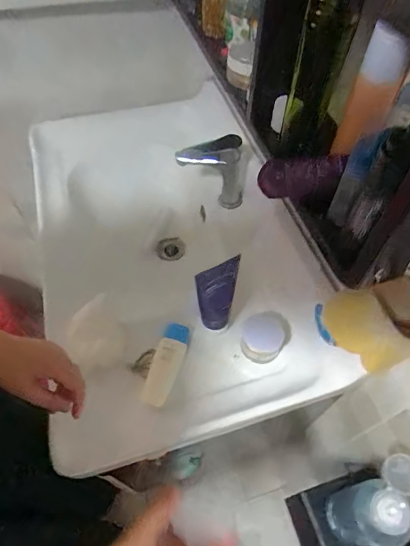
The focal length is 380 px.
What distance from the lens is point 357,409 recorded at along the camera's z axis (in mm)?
636

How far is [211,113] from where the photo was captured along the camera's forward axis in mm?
968

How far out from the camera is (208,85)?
0.980 meters

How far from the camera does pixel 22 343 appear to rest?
462 mm

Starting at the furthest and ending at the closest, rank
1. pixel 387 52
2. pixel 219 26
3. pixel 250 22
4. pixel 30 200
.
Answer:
pixel 30 200, pixel 219 26, pixel 250 22, pixel 387 52

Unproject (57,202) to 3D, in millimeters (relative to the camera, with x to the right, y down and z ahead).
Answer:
(-391, -188, 999)

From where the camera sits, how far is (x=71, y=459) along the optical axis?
20.67 inches

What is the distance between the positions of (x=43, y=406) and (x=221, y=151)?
515mm

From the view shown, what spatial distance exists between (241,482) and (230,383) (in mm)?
714

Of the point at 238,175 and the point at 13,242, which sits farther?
the point at 13,242

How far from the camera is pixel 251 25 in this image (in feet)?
1.765

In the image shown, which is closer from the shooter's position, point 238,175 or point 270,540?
point 238,175

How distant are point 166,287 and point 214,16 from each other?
1.915ft

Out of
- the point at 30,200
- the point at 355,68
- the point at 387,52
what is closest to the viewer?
the point at 387,52

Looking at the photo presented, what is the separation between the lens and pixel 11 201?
1088mm

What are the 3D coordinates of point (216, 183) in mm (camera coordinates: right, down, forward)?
(25, -199, 840)

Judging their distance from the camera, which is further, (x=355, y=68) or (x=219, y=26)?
(x=219, y=26)

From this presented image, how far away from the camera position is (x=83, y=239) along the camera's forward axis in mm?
1022

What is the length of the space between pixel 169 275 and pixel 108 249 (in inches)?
7.58

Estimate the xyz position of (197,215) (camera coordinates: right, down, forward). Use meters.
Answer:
(-0.018, -0.134, 0.883)

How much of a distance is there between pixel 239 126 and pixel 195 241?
0.281 metres

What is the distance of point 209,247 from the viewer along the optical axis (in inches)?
34.29

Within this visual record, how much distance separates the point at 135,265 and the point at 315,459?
70.6 cm
